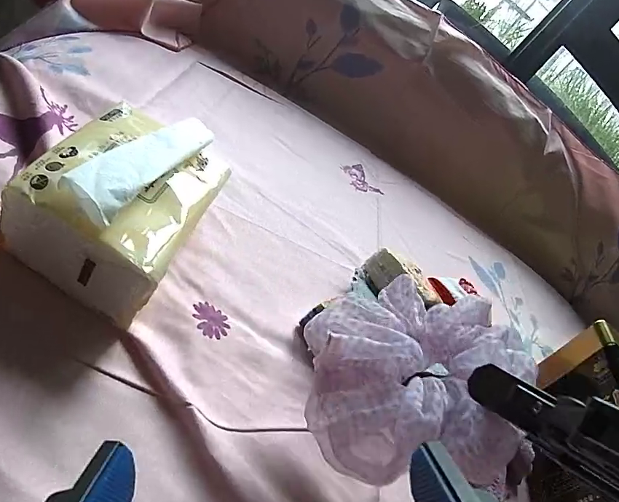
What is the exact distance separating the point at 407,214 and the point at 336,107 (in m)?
0.196

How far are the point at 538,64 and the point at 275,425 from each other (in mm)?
1340

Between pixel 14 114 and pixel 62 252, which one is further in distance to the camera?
pixel 14 114

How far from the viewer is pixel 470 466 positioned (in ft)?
0.561

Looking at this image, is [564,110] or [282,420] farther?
[564,110]

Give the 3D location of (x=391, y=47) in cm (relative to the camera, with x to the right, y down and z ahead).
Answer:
(11.2, -28.0, 55.8)

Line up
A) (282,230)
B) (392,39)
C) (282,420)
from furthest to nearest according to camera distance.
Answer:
(392,39)
(282,230)
(282,420)

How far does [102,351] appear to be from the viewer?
201 mm

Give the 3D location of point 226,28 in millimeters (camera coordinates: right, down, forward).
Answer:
(-104, -308, 548)

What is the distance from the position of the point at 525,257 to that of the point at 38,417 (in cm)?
70.2

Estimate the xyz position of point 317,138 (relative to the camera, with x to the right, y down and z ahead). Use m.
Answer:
(0.010, -0.129, 0.499)

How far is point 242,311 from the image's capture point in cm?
27.4

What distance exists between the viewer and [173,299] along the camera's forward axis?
0.250 m

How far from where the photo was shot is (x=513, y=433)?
0.176 metres

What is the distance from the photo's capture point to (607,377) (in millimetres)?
295

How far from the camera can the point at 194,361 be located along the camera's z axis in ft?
0.751

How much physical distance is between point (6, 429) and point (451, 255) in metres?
0.465

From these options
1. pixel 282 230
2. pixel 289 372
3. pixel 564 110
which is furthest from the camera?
pixel 564 110

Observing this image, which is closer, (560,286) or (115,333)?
(115,333)

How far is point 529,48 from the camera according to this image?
1.112 meters

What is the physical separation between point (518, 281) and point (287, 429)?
472mm

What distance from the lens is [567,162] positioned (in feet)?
2.150
